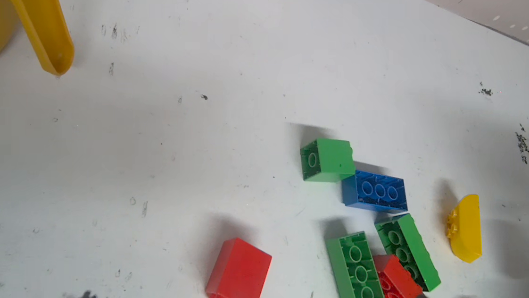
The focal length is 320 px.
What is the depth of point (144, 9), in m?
0.31
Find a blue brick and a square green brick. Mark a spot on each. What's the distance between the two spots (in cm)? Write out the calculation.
Blue brick: at (370, 190), depth ≈ 31.6 cm
Square green brick: at (326, 157), depth ≈ 29.5 cm
Difference across the image ≈ 5.9 cm
Depth difference = 31.6 − 29.5 = 2.1 cm
Total distance = √(difference across the image² + depth difference²) = √(5.9² + 2.1²) = 6.3 cm
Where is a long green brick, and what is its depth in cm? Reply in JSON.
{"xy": [348, 249], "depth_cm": 28.3}
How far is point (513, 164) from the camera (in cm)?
46.2
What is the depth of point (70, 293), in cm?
21.1
